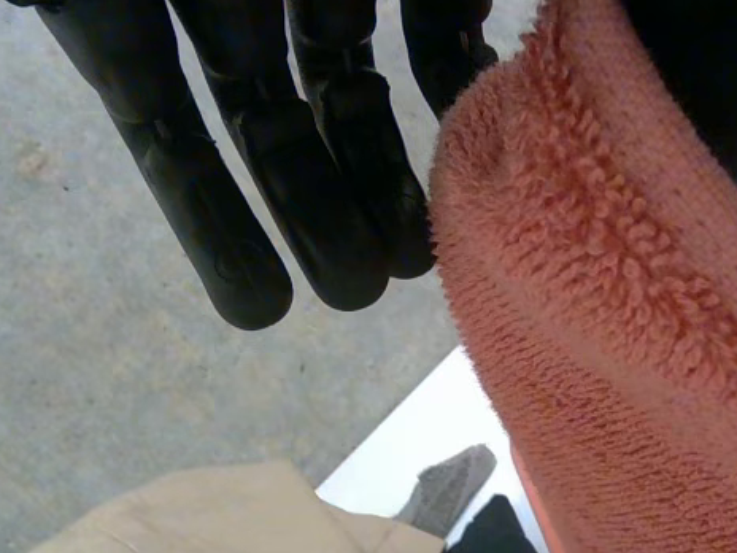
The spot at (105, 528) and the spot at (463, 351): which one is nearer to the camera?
the spot at (105, 528)
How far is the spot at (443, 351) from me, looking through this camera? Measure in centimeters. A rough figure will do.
67 cm
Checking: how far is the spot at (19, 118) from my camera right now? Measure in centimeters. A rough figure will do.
59 cm
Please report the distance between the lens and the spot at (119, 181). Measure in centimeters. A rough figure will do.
61 cm
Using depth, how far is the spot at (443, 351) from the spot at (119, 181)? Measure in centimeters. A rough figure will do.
36 cm
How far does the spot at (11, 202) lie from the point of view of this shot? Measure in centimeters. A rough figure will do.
59 cm
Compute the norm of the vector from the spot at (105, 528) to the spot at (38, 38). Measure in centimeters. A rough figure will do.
46 cm
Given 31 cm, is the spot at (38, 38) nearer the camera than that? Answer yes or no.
no
